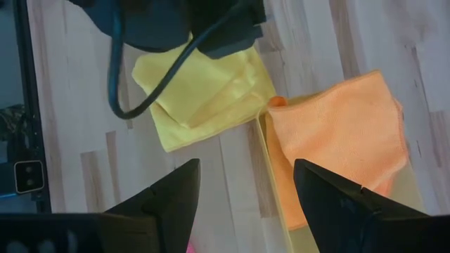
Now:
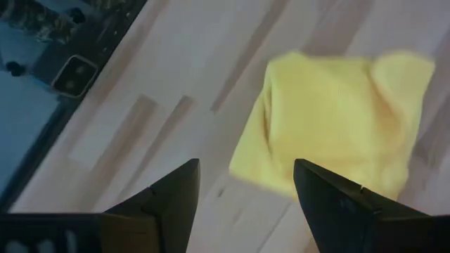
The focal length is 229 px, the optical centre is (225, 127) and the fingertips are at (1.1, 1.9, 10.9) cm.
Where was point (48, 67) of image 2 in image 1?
[6, 181]
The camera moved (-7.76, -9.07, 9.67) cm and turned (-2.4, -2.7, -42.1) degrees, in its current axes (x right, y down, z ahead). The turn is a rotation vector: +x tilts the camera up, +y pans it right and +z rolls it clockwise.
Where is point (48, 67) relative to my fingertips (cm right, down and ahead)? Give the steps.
Match in image 1: (6, 181)
Lens distortion: small
Without the rotation = (6, 181) rotated by (2.4, 2.7, 42.1) degrees = (47, 19)
Shift in y = 19 - 67 = -48 px
Pixels from centre = 19 - 127 = -108 px
Depth = (focal length × move down - pixels from centre × move ahead) / shift = (229 × (-9.07) - (-108) × 9.67) / (-48) = (-2077.03 - (-1044.36)) / (-48) = -1032.67 / (-48) = 21.5 cm
Right of the camera ≈ -16.8 cm
Down from the camera ≈ -5.7 cm
From the fingertips = (right, down, depth) - fingertips = (-16.8, -5.7, 21.5) - (1.1, 1.9, 10.9) = (-17.9, -7.6, 10.6) cm
Between the fingers? no
